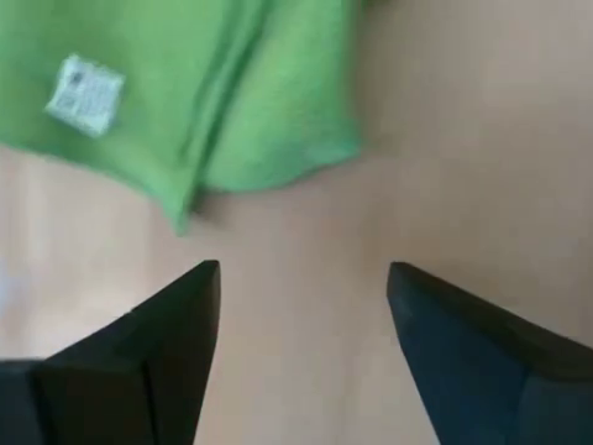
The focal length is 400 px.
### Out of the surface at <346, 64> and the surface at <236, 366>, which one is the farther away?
The surface at <236, 366>

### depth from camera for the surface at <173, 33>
12.7 cm

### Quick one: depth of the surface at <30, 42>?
13.1 cm

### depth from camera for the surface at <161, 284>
15.8 cm

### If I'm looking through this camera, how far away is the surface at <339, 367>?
12.9 cm

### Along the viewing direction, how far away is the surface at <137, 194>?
15.6 cm

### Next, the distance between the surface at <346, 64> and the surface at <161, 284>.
10.8 cm

